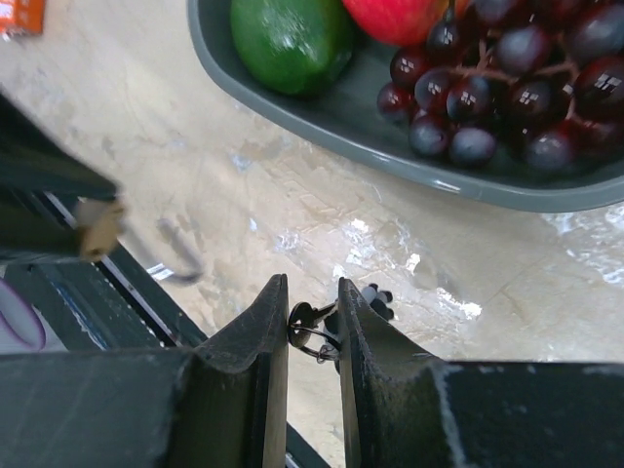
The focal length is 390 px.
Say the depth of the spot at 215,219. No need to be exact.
The spot at 215,219 is at a depth of 12 inches.
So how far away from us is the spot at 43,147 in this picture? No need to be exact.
The range from the camera to the spot at 43,147 is 6 inches.
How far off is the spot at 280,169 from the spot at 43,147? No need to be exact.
Measured point to point, the spot at 43,147 and the spot at 280,169 are 6 inches apart.
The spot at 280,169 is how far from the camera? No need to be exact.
The depth at the spot at 280,169 is 11 inches.
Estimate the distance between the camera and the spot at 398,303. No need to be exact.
Seen from the camera, the spot at 398,303 lies at a depth of 9 inches.
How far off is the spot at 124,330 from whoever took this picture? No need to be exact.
From where the picture was taken, the spot at 124,330 is about 15 inches away.
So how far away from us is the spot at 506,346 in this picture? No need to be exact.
Looking through the camera, the spot at 506,346 is about 8 inches away.
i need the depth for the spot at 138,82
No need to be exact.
Looking through the camera, the spot at 138,82 is about 13 inches away.
